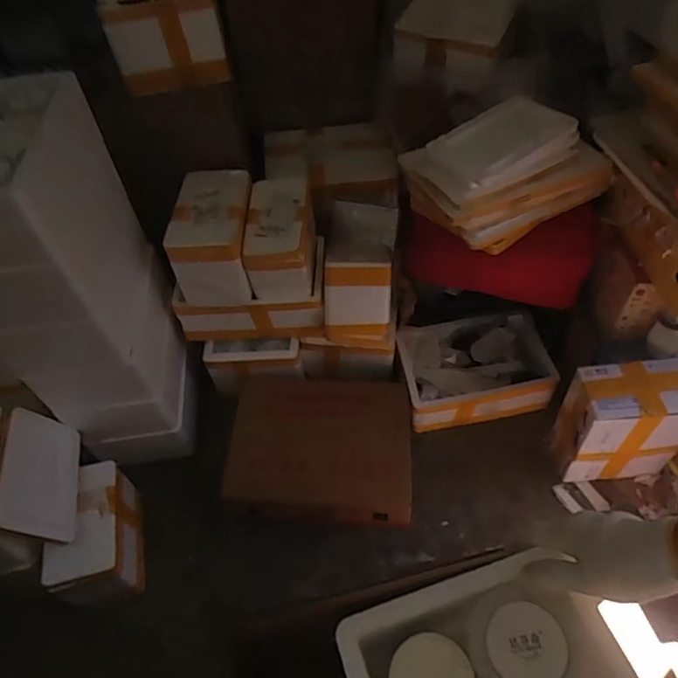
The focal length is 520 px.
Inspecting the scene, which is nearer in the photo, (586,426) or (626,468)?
(586,426)

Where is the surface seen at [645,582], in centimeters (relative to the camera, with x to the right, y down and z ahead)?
(24.5, 19.5, 41.8)

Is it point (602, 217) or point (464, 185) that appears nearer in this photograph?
point (464, 185)

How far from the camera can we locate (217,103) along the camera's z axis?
3.790 feet

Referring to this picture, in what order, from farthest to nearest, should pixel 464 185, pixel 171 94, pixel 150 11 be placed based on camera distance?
pixel 171 94, pixel 150 11, pixel 464 185

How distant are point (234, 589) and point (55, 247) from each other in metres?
0.755

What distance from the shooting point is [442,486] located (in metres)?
1.142

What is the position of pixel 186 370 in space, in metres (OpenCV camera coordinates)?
(-0.360, 0.073, 1.234)

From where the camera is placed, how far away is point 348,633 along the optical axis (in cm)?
47.0

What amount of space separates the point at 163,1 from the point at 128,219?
1.372 ft

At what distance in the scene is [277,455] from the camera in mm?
1091

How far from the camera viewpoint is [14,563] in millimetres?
930

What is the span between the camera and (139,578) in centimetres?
104.2

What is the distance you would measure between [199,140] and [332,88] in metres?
0.355

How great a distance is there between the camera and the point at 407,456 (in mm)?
1168

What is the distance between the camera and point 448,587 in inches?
19.00

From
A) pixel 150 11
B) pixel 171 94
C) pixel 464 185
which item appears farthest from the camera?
pixel 171 94

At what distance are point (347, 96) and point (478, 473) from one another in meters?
0.962

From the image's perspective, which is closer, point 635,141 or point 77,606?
point 635,141

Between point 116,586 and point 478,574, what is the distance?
33.49 inches

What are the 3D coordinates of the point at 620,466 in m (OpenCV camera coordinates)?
(0.580, 0.262, 1.074)

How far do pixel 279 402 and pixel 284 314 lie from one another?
0.642 ft

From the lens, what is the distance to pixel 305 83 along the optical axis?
1.271 metres
